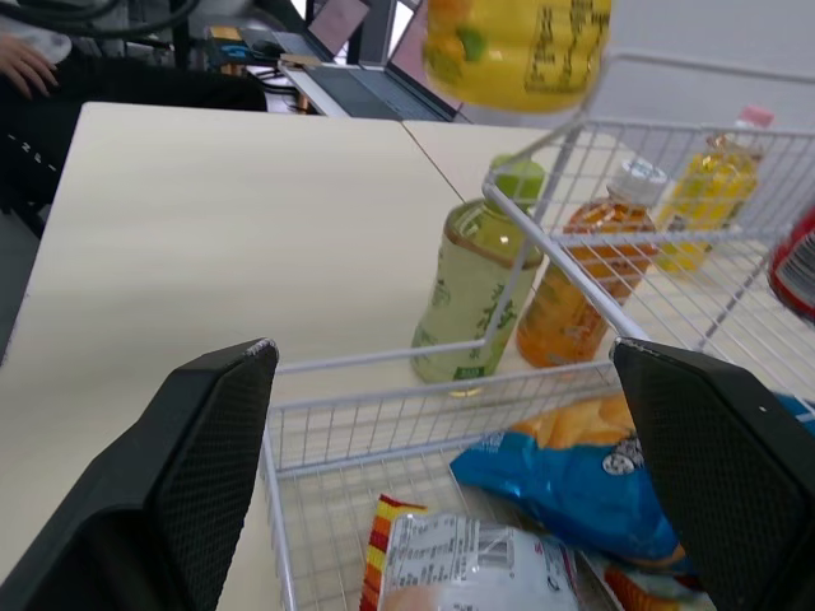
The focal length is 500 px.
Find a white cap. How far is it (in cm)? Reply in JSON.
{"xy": [638, 181], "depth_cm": 29.2}
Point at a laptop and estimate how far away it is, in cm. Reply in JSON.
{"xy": [397, 92], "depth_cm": 117.3}
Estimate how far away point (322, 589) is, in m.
0.237
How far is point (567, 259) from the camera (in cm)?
17.0
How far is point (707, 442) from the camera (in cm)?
7.2
